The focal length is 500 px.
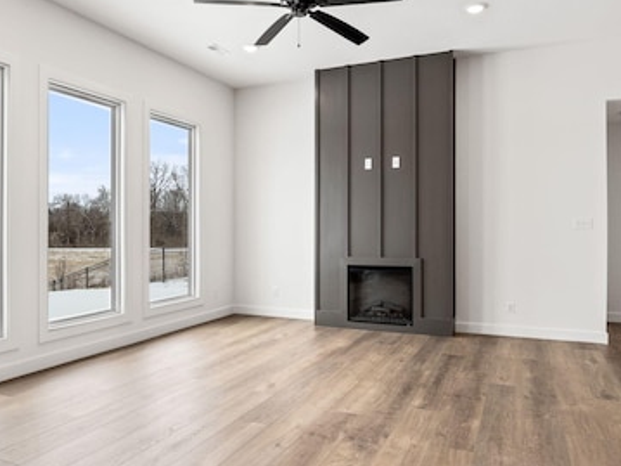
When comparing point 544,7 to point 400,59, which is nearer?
point 544,7

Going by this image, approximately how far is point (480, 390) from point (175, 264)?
12.0ft

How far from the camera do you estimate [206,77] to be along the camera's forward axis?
6.20 metres

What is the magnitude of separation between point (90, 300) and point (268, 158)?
3.00 m

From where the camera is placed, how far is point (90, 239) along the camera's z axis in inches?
182

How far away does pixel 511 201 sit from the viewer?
5.50 meters

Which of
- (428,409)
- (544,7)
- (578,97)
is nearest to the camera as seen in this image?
(428,409)

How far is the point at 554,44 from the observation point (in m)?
5.31

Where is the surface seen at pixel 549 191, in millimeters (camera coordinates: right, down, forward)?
(2500, -441, 5370)

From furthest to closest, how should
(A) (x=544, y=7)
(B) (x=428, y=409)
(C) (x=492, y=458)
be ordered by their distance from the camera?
(A) (x=544, y=7), (B) (x=428, y=409), (C) (x=492, y=458)

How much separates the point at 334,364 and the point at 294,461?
5.97ft

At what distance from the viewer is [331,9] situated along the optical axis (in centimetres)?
433

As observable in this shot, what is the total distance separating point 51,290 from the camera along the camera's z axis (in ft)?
13.7

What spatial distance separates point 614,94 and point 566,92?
0.43 m

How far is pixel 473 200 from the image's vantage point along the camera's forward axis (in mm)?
5640

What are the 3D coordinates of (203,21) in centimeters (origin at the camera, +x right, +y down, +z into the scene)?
(-99, -194, 452)

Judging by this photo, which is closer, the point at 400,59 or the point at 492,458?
the point at 492,458

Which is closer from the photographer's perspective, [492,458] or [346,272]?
[492,458]

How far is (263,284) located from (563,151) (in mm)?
3851

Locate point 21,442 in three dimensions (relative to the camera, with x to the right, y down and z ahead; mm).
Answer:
(-1549, 1119, 2623)

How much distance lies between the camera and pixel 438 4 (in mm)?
4264

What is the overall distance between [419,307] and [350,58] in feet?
9.43

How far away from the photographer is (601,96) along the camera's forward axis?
17.1 ft
